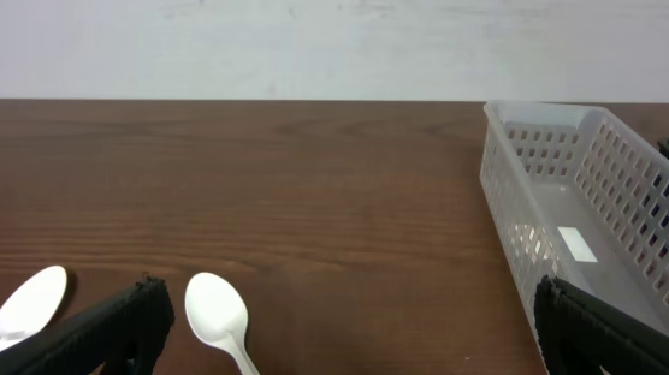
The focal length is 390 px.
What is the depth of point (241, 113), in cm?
56.2
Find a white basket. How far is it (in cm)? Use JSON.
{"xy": [576, 174], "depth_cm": 42.3}
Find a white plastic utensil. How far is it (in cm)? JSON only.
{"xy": [25, 313], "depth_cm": 26.8}
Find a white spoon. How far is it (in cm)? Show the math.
Location: (215, 309)
Opposite edges: (193, 332), (246, 321)
Size in pixels = sqrt((246 - 193)**2 + (332 - 321)**2) = 54 px
Actual size ~ 3.5 cm
Distance from the camera = focal length * actual size / size in pixels = 390 * 3.5 / 54 = 25.3 cm
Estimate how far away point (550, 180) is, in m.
0.44
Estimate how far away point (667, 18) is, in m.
0.58
